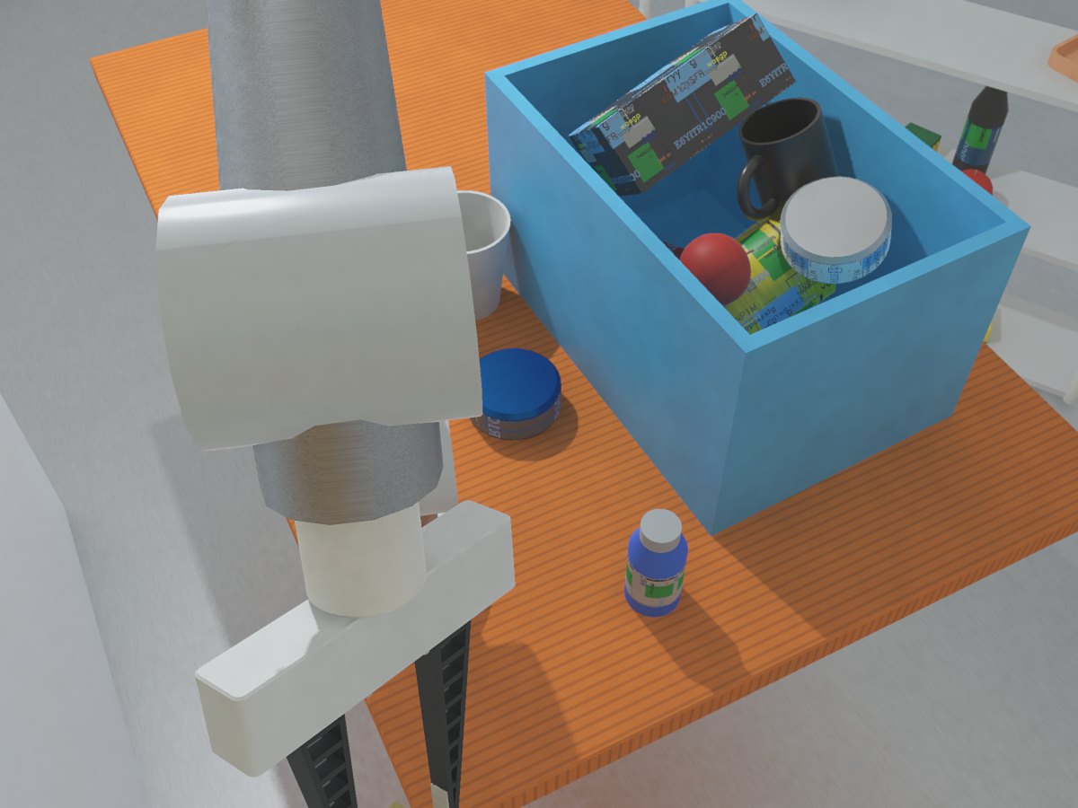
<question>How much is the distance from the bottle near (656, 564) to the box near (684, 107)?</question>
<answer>A string stretched from the bottle near (656, 564) to the box near (684, 107) would measure 37.8 centimeters.</answer>
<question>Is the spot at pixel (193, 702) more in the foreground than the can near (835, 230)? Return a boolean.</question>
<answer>false</answer>
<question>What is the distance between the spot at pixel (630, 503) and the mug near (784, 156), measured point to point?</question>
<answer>A string stretched from the spot at pixel (630, 503) to the mug near (784, 156) would measure 30.9 centimeters.</answer>
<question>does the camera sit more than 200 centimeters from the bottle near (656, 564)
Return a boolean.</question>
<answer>false</answer>
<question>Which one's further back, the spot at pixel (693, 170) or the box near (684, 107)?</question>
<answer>Of the spot at pixel (693, 170) and the box near (684, 107), the one with the larger depth is the spot at pixel (693, 170).</answer>
